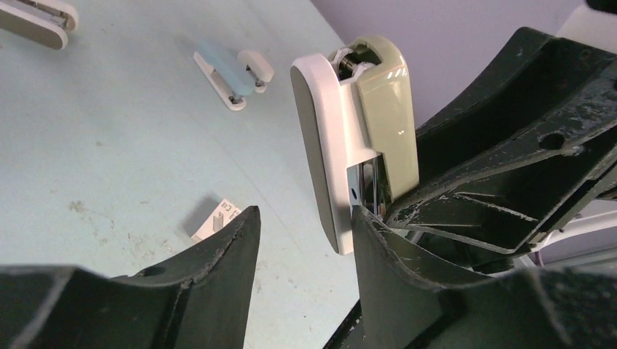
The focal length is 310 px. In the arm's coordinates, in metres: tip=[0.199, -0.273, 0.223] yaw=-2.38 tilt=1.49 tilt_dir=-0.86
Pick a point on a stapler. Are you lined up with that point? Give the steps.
Stapler: at (352, 90)
Where the gripper would land if it went straight down: (305, 212)
Error right in the picture ≈ -0.017 m, after correcting for the viewing angle (in raw pixels, the point is right of the landing spot)
Error up in the picture ≈ 0.017 m
Picture right, in the arm's axes = (cos(yaw), sin(yaw)) = (cos(-2.38), sin(-2.38)) = (-0.724, -0.690)
Picture up, in the arm's axes = (-sin(yaw), cos(yaw)) = (0.690, -0.724)
Move = error right · picture right + error up · picture up = -0.017 · (-0.724, -0.690) + 0.017 · (0.690, -0.724) = (0.024, -0.001) m
Target = tip + move = (0.199, -0.273) + (0.024, -0.001) = (0.223, -0.274) m
Distance to move = √(0.024² + (-0.001)²) = 0.024 m
Lined up (within 0.02 m)? 0.024 ≥ 0.02, so no
